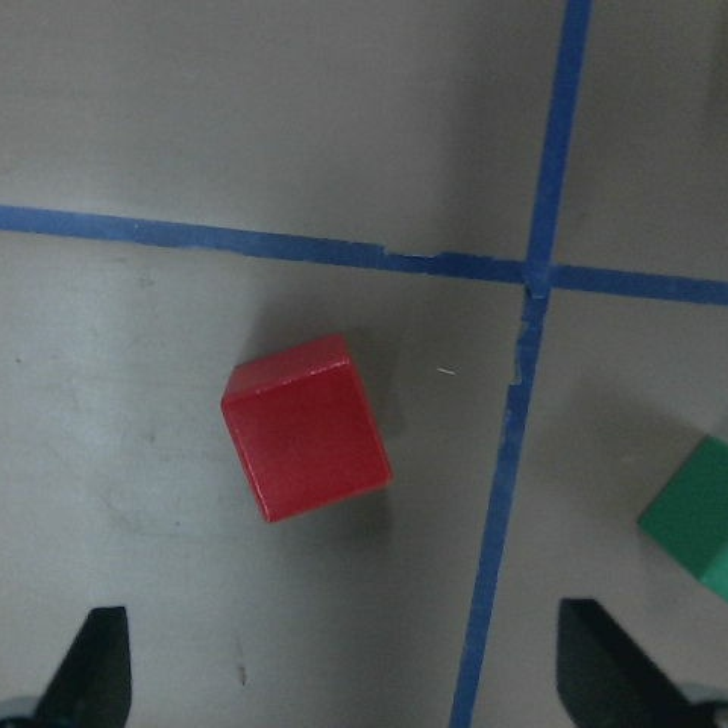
[INFO] horizontal and vertical end effector correction for the small matte red cube seen at (298, 413): Left 0.3 inches, then up 1.3 inches
[INFO] viewer distance to the small matte red cube seen at (298, 413): 9.3 inches
